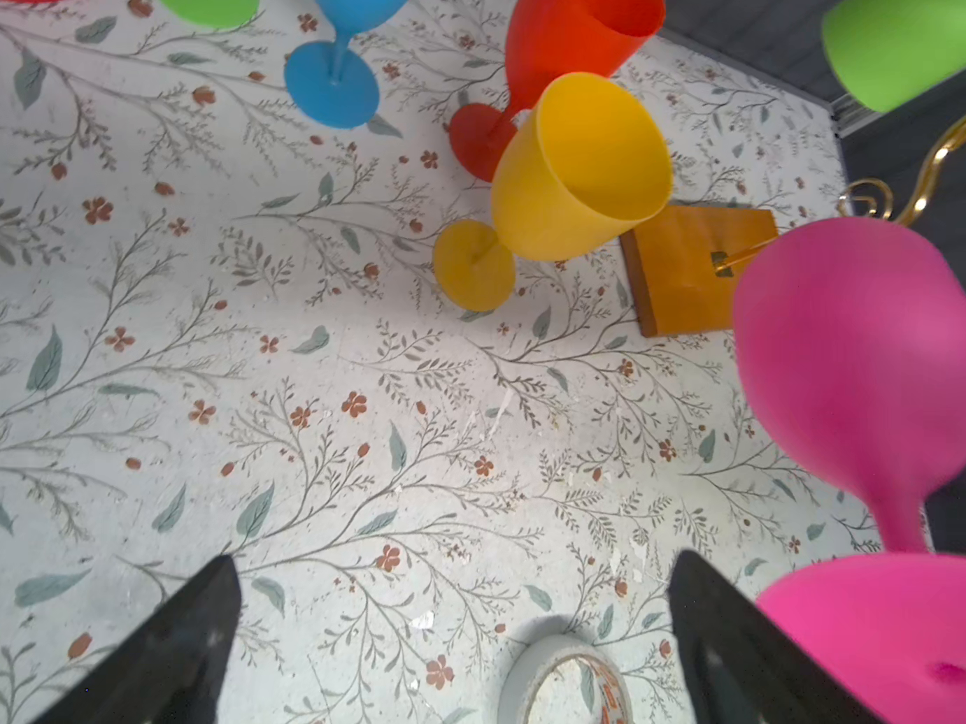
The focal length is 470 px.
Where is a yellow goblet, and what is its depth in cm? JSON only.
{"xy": [586, 167], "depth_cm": 29.5}
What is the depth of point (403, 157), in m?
0.389
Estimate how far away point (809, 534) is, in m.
0.455
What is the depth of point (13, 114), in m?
0.290
